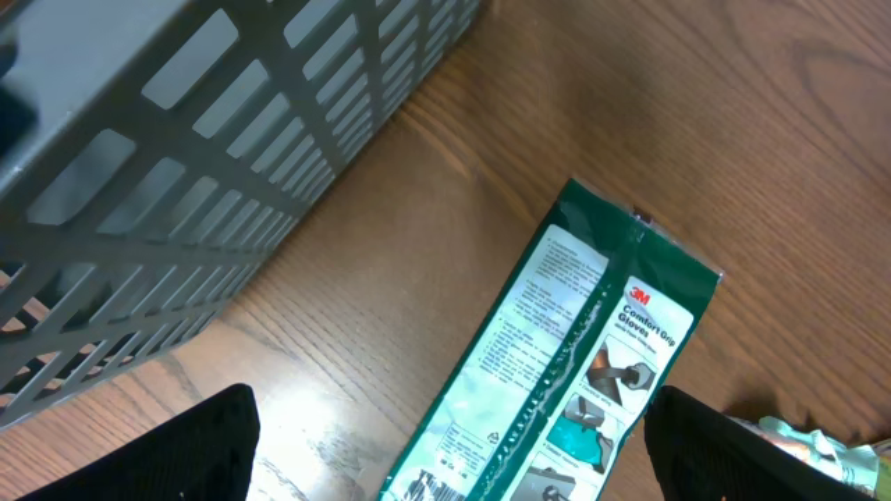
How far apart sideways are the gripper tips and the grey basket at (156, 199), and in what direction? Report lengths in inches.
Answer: left by 3.3 in
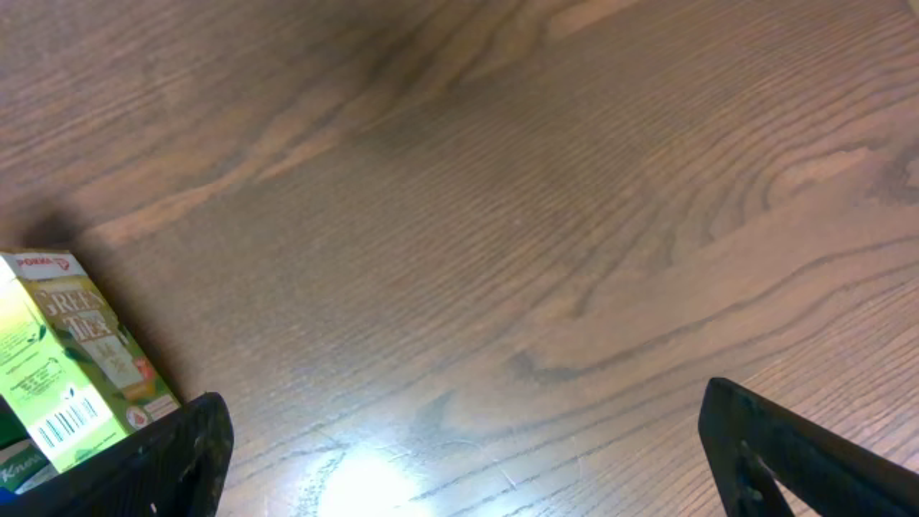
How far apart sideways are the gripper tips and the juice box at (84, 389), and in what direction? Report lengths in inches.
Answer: left by 7.5 in
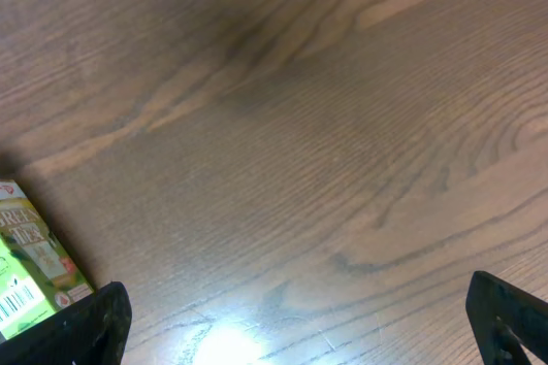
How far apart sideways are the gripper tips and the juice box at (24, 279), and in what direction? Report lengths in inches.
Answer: left by 7.5 in
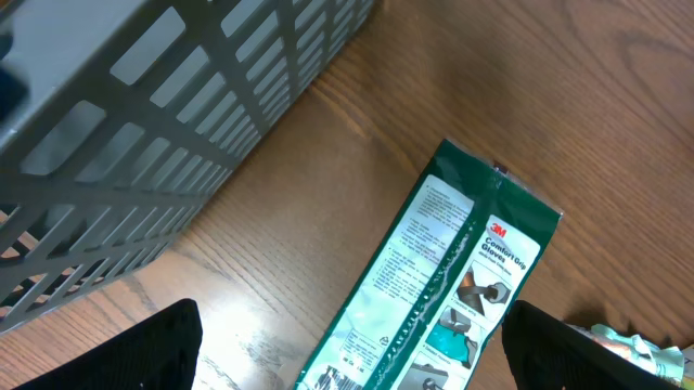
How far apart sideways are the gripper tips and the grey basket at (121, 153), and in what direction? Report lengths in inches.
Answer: left by 3.3 in
